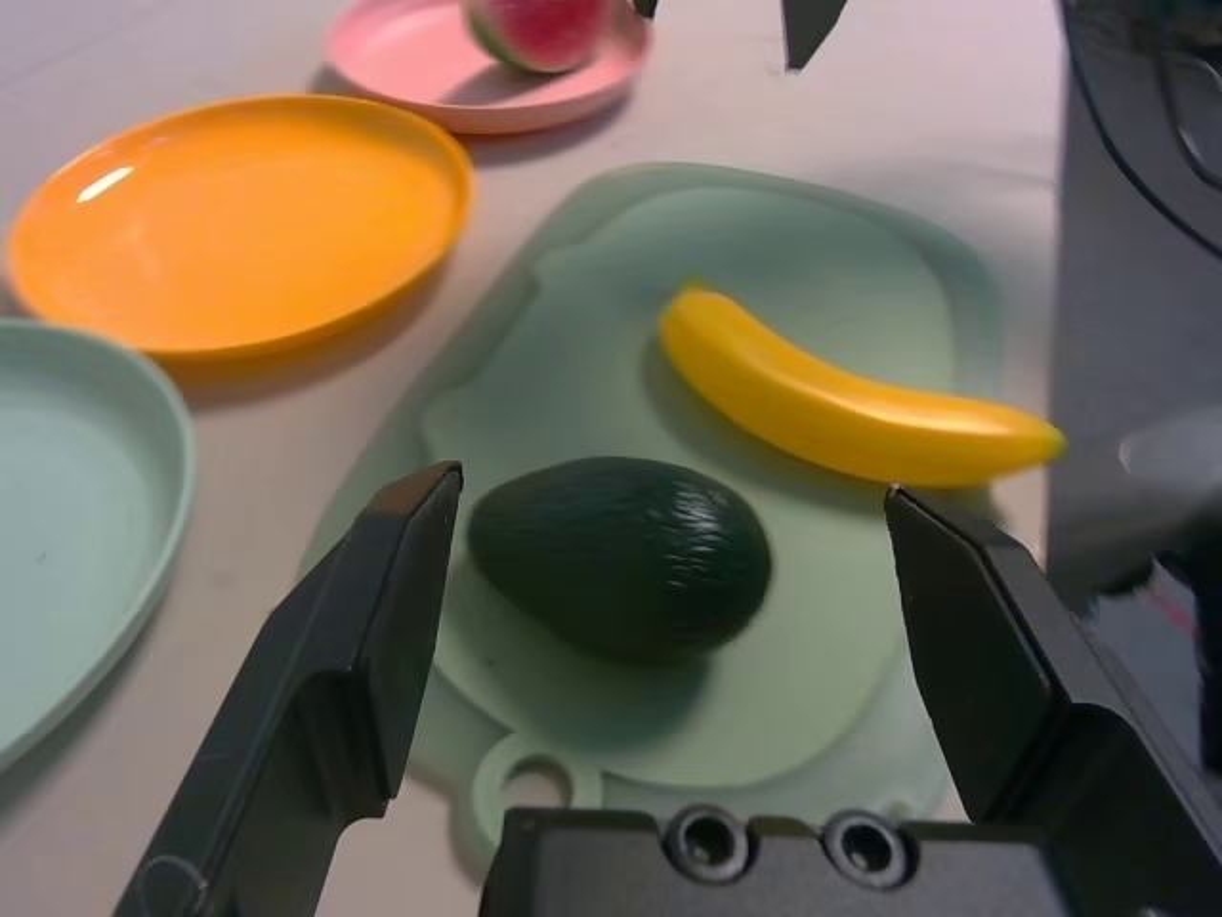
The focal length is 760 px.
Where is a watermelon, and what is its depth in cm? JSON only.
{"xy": [541, 29], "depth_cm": 41.8}
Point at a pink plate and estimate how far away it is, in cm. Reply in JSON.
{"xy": [413, 48], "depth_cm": 47.0}
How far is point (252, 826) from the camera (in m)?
0.07
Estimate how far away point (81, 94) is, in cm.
43.2
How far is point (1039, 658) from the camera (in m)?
0.08
